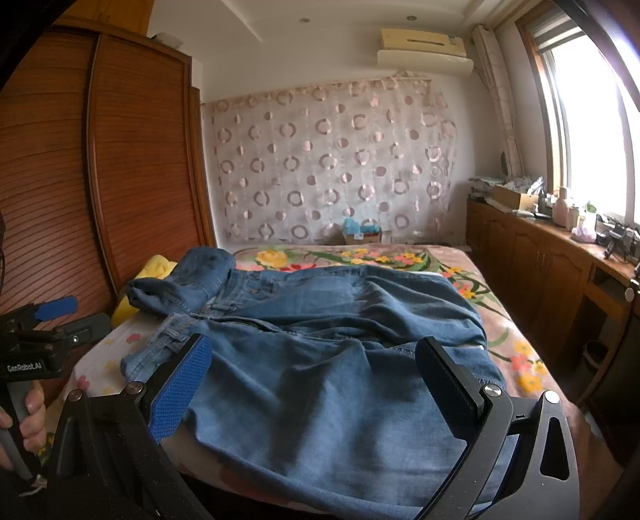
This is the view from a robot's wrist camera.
- i need the depth for the spot at pixel (x=372, y=297)
Measure in centimeters. Return JSON.
- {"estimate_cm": 40}
- Of the two, the spot at pixel (x=307, y=325) and the spot at pixel (x=469, y=147), which one is farther back? Return JSON.
- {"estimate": "spot at pixel (x=469, y=147)"}
- Which has the larger distance to the camera, the spot at pixel (x=218, y=146) or the spot at pixel (x=396, y=105)? Return JSON.
- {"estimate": "spot at pixel (x=218, y=146)"}
- How far would I have to move to get from the spot at pixel (x=307, y=325) to the spot at pixel (x=489, y=404) in a straight line in centimeters? Return JSON.
- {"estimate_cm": 30}
- What depth would a depth sensor at the camera report for the spot at pixel (x=489, y=404) in centimeters? Return JSON.
- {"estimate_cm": 5}
- In this picture, how far from the camera is the spot at pixel (x=308, y=241) in centimeters? Return JSON.
- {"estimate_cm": 224}
